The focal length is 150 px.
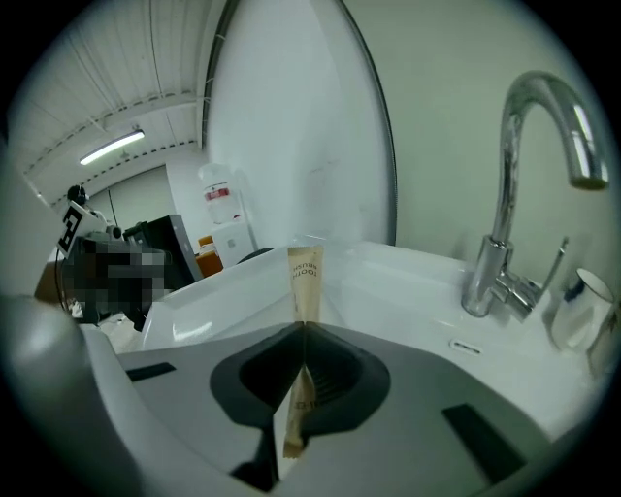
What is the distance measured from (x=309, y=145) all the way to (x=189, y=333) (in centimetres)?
52.0

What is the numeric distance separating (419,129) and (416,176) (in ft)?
0.396

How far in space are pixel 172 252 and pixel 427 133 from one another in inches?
56.99

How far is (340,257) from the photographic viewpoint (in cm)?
35.0

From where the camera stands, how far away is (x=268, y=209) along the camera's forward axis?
0.732 metres

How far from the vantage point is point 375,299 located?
234 millimetres

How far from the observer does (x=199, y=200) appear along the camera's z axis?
285.0cm

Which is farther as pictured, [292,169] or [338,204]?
[292,169]

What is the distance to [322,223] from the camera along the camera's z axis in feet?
1.434

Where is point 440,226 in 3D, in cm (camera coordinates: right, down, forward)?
(33.7, -5.5, 30.2)

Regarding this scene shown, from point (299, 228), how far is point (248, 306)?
351mm

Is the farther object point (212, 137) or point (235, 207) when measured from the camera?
point (212, 137)

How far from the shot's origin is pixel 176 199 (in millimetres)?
2528

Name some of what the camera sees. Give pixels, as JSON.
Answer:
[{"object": "chrome faucet", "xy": [513, 195]}, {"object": "packet", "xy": [303, 281]}]

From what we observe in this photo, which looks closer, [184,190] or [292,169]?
[292,169]

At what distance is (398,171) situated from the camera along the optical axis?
0.339 m

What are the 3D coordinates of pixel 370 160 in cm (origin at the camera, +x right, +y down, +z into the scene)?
(15.2, -21.8, 31.8)

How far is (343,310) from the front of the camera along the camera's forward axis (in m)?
0.247
